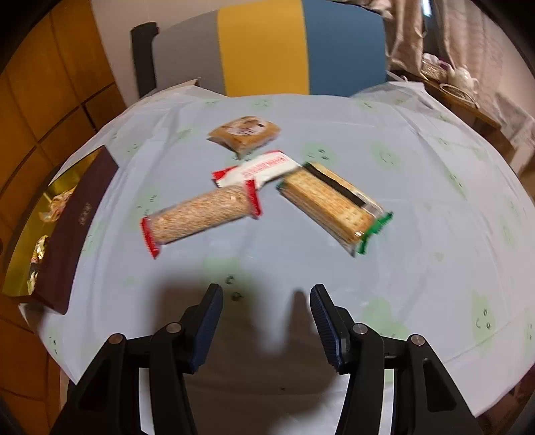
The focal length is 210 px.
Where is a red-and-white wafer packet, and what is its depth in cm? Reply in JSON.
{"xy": [268, 166], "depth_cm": 20.3}
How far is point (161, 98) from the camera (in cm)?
46.3
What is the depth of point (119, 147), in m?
0.333
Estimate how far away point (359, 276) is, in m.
0.145
